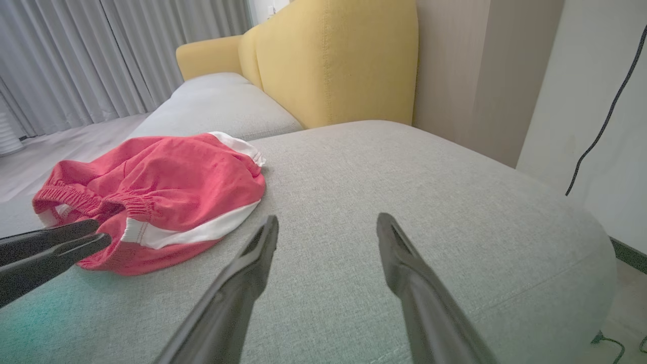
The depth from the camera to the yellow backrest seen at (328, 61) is 62cm.
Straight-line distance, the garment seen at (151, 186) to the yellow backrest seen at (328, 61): 54cm.
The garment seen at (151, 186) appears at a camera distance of 24cm.
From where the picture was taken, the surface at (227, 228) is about 25cm away.
